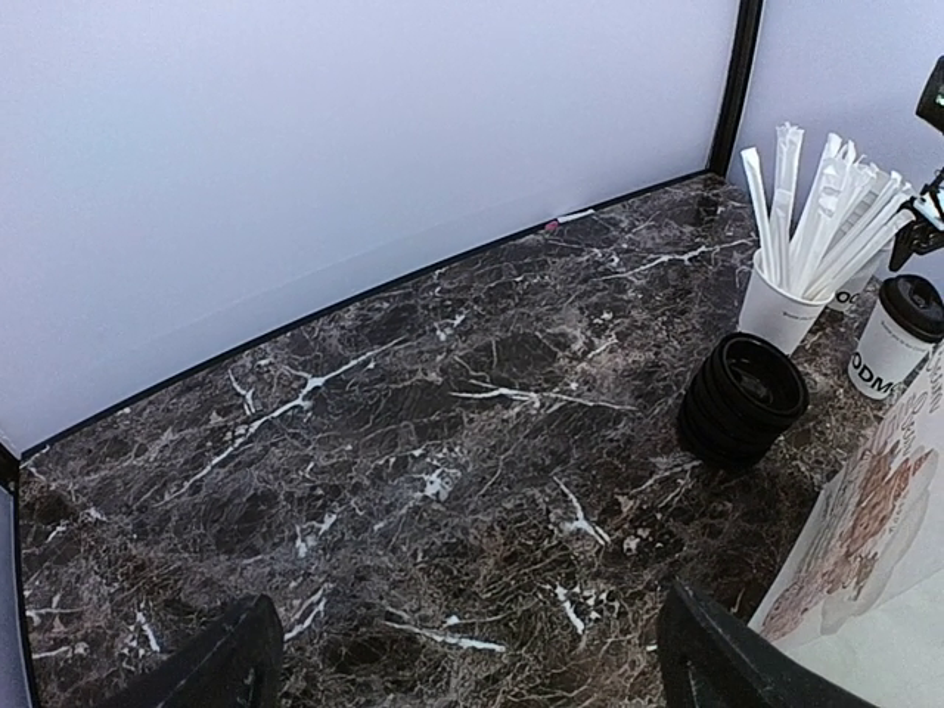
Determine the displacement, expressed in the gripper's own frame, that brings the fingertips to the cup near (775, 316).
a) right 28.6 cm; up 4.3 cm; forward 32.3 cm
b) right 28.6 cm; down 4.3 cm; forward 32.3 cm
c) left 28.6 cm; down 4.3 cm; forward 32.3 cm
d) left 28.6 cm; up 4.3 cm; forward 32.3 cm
b
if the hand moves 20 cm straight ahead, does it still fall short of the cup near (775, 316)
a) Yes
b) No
a
